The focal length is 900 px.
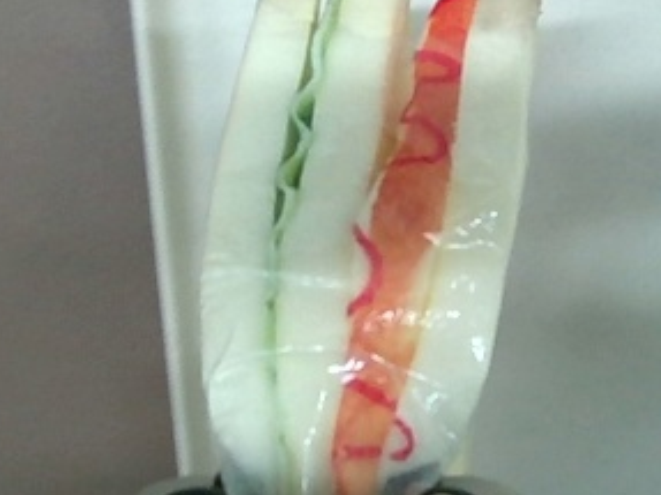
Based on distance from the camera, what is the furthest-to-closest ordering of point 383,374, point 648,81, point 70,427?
point 70,427 → point 648,81 → point 383,374

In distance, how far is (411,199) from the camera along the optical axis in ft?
0.434

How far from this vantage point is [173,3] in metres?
0.229

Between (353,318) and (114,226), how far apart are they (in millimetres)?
140

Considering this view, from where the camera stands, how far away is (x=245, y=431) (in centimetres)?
12.7

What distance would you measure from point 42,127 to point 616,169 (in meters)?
0.154

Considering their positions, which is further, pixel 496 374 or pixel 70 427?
pixel 70 427

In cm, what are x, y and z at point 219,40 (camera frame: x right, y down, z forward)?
(-2.8, -5.4, 23.0)

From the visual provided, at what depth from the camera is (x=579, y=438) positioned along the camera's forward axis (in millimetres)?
248

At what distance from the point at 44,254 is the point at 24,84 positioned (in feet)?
0.156

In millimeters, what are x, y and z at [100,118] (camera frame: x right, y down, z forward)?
(-62, -35, 244)

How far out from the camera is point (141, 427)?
0.268m

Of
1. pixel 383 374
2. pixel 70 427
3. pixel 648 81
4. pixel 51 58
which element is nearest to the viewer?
pixel 383 374

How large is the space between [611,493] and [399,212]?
156mm

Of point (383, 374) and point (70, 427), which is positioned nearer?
point (383, 374)

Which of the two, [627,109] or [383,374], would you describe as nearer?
[383,374]

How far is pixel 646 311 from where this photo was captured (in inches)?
9.29

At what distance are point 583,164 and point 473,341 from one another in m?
0.116

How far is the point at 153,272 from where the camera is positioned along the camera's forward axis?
0.255 meters

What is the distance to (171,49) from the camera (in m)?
0.232

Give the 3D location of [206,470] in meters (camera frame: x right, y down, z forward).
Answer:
(-0.034, 0.061, 0.260)

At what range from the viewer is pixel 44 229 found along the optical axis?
0.837 ft
